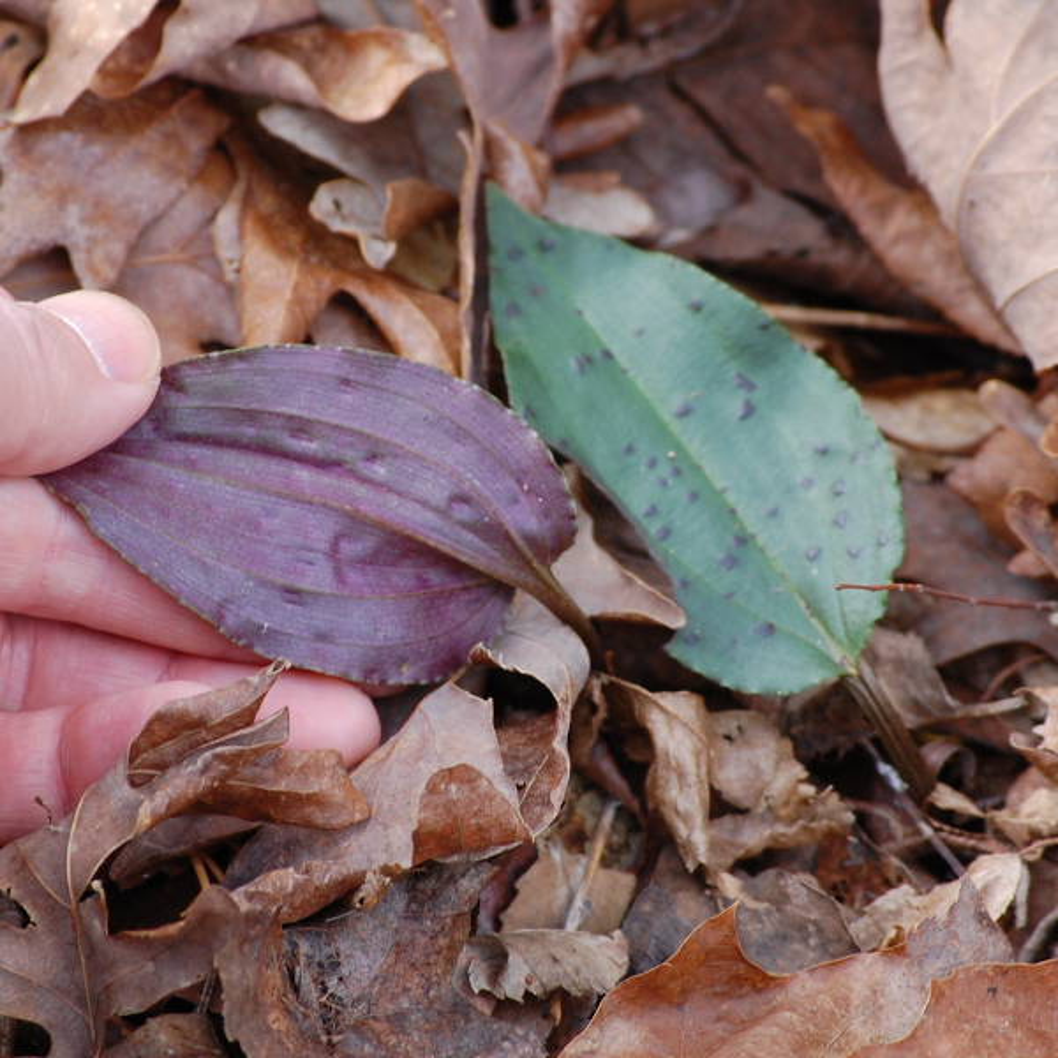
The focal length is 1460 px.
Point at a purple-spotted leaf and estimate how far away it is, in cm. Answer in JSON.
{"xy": [330, 505], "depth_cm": 19.1}
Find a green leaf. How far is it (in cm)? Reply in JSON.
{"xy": [704, 445], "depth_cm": 20.4}
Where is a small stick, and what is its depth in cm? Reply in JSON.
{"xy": [859, 320], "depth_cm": 24.0}
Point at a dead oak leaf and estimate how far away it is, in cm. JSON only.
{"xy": [327, 66], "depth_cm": 21.9}
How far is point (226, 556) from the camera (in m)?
0.189
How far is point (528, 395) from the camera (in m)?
0.204
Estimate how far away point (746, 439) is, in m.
0.205
